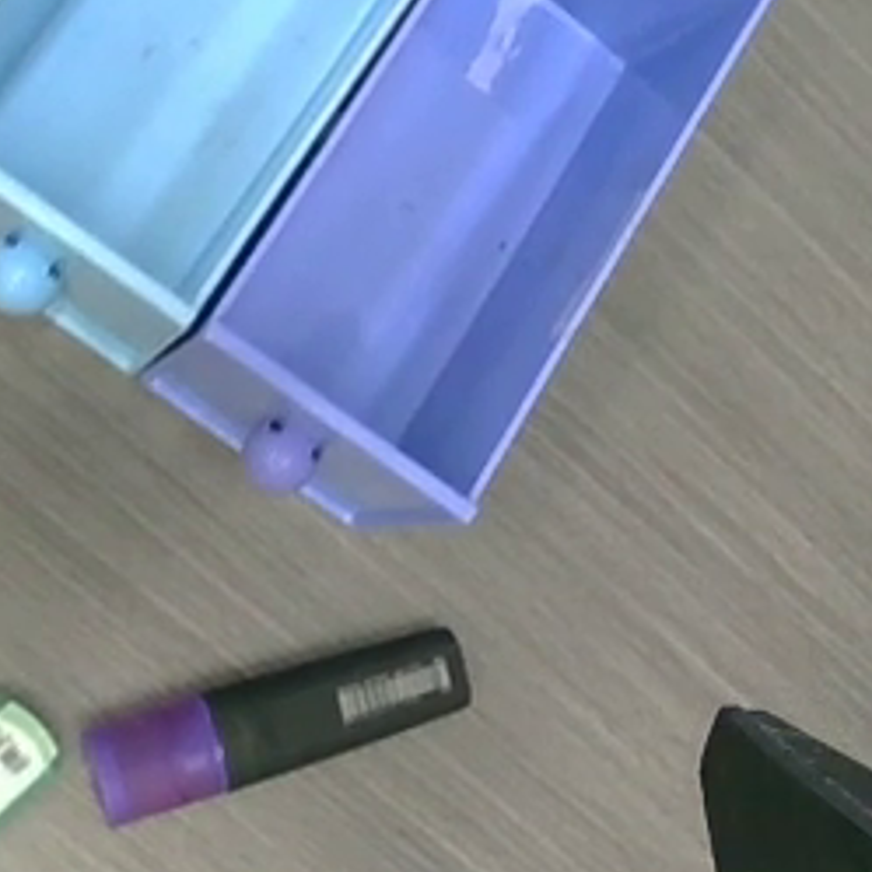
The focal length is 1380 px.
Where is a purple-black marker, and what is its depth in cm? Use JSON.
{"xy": [208, 744], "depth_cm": 35.4}
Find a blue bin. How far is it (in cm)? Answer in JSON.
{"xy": [99, 141], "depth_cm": 36.3}
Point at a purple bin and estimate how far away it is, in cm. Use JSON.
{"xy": [372, 358], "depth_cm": 38.5}
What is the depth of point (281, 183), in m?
0.308
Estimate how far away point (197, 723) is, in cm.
35.5
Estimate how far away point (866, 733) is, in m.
0.428
